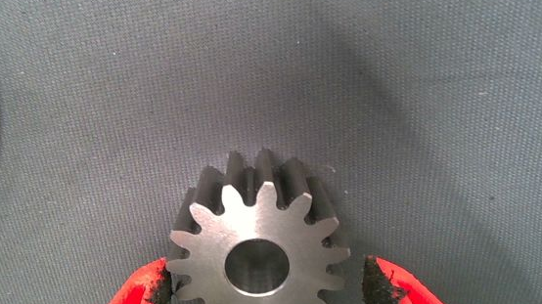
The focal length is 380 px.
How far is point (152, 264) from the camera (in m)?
0.089
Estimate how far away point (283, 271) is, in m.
0.088
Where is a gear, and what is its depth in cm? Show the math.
Position in the image: (256, 252)
Opposite edges: (179, 213), (342, 278)
Size in pixels = √((342 - 179)² + (278 - 213)²) = 175 px
True size ≈ 4.1 cm
Distance = focal length · true size / size in pixels = 380 · 4.1 / 175 = 8.9 cm
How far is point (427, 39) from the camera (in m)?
0.089
